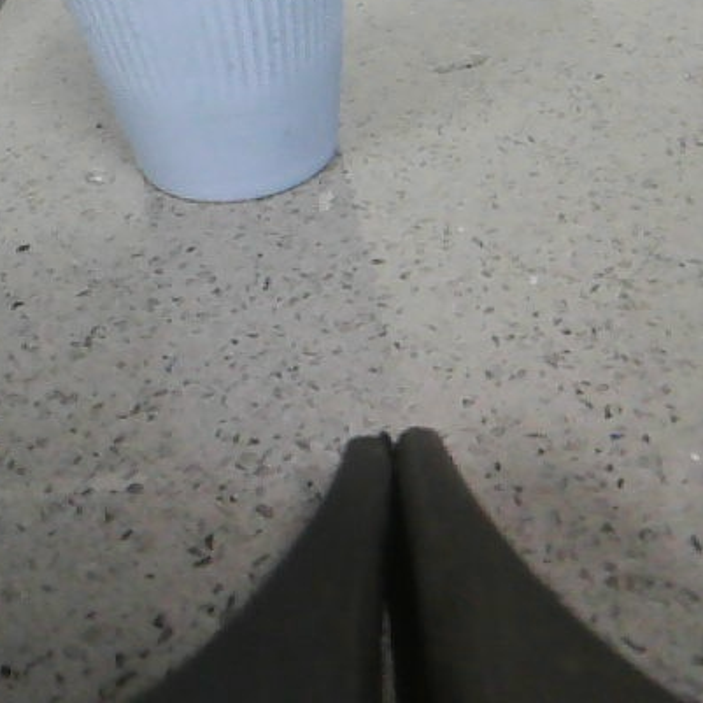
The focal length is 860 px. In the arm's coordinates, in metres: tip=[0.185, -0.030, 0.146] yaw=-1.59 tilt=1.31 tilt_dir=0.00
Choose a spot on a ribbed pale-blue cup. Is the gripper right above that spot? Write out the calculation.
Ribbed pale-blue cup: at (193, 20)
Where the gripper would land: (425, 612)
Error right in the image ≈ -0.041 m
Error up in the image ≈ 0.109 m
Image right, in the arm's axes = (cos(yaw), sin(yaw)) = (cos(-1.59), sin(-1.59)) = (-0.019, -1.000)
Image up, in the arm's axes = (-sin(yaw), cos(yaw)) = (1.000, -0.019)
Move = error right * image right + error up * image up = -0.041 * (-0.019, -1.000) + 0.109 * (1.000, -0.019) = (0.110, 0.039) m
Target = tip + move = (0.185, -0.030) + (0.110, 0.039) = (0.295, 0.009) m
Length of the move = sqrt(0.110^2 + 0.039^2) = 0.117 m
Lined up (within 0.02 m)? 0.117 >= 0.02, so no
